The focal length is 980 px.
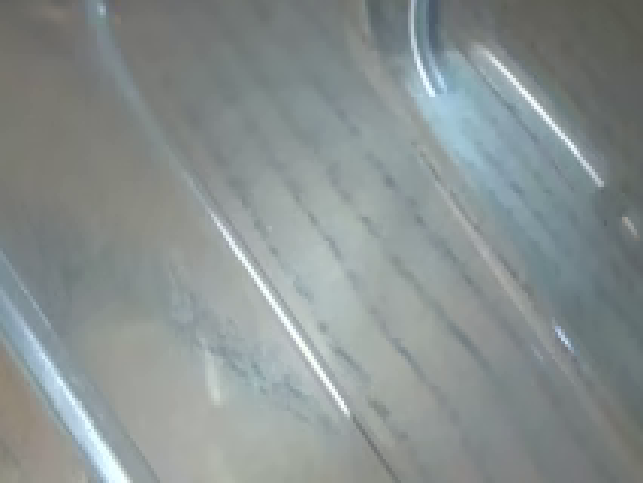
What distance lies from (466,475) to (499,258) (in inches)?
1.68

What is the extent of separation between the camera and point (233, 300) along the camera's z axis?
19.8cm

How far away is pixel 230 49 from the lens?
18.8cm

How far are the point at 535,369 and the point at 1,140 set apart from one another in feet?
0.407

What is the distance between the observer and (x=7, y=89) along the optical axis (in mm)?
214

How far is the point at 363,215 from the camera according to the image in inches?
7.15

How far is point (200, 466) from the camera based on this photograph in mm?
210

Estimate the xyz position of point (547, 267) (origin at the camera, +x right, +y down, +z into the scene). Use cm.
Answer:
(4.0, 0.4, 16.8)

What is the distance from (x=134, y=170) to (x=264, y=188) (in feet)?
0.099

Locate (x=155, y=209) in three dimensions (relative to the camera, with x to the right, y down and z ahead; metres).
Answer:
(-0.033, -0.006, 0.202)

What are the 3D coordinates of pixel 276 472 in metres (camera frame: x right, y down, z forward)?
(-0.009, 0.047, 0.201)

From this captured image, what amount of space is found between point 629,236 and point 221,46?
84 millimetres

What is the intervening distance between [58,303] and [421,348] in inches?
3.31

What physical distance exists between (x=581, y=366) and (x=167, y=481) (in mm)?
96

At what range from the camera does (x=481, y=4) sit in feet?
0.541

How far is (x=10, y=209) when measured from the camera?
0.719ft

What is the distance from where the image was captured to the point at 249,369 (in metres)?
0.200

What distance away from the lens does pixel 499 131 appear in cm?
16.7
